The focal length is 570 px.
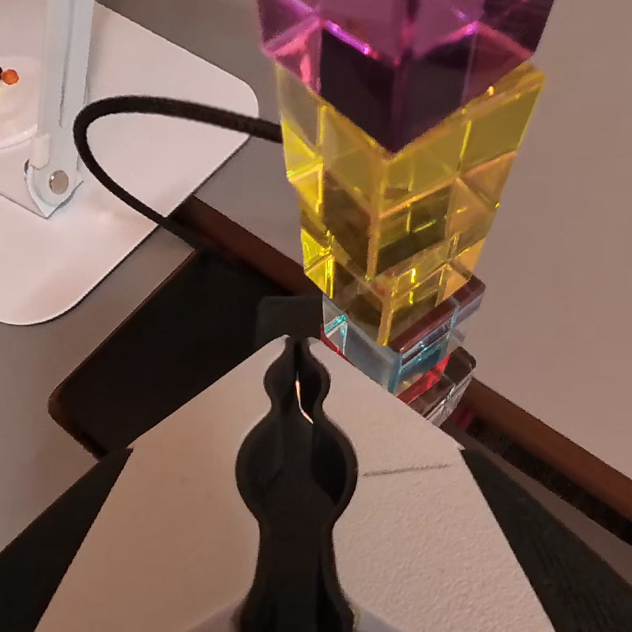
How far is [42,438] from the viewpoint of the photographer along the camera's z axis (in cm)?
21.9

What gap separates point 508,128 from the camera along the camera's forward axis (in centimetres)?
9.0

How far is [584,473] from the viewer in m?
0.203

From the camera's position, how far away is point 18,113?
0.962 feet

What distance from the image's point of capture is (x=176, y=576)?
0.069 metres

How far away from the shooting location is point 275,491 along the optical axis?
18.3 cm
